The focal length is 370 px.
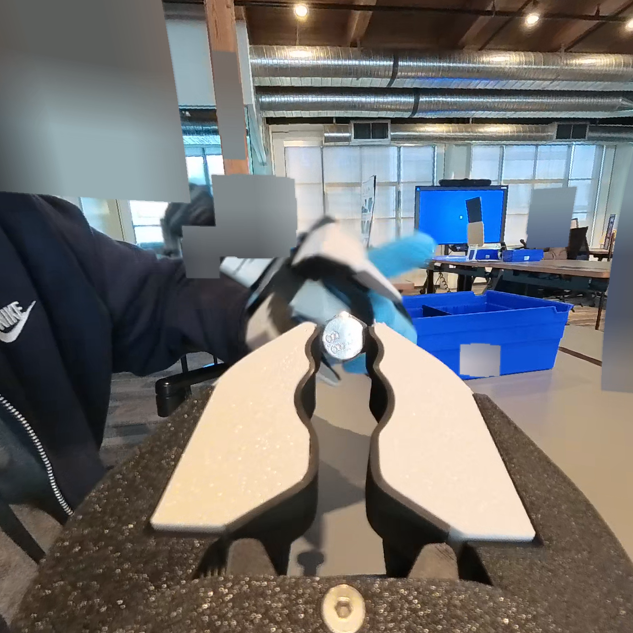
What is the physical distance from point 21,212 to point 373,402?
0.370 m

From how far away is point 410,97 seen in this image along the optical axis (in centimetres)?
487.4

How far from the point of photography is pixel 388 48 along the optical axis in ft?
13.799

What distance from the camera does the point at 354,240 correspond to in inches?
7.32

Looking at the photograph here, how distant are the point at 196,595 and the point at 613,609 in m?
0.061

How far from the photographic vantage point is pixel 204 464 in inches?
2.87

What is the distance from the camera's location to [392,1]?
146.01 inches

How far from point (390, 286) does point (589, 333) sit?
76.9cm

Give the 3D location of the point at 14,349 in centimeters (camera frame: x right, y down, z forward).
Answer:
(-23.1, 2.9, 30.2)

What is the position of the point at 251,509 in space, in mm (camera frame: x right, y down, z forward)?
(-11, 35, 64)

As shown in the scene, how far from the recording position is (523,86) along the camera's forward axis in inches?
177.84

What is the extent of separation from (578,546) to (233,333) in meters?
0.352

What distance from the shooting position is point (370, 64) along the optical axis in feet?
13.755

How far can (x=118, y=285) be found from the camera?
40.2 cm

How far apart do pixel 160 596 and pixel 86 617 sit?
0.038 ft

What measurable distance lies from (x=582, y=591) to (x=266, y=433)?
2.44 inches

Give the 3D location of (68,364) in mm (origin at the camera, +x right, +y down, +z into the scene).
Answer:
(-229, 49, 358)

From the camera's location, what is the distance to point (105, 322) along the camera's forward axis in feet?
1.247
